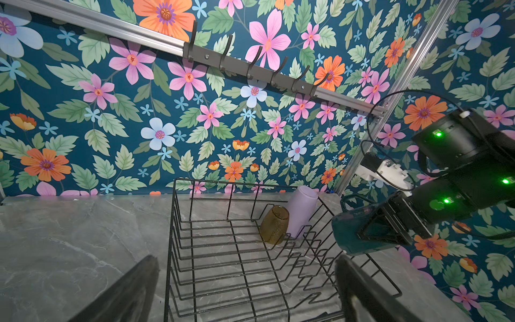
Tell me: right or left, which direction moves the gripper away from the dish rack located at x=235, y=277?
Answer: right
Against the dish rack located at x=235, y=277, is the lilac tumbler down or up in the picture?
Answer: up
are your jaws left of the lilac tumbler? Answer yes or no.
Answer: yes
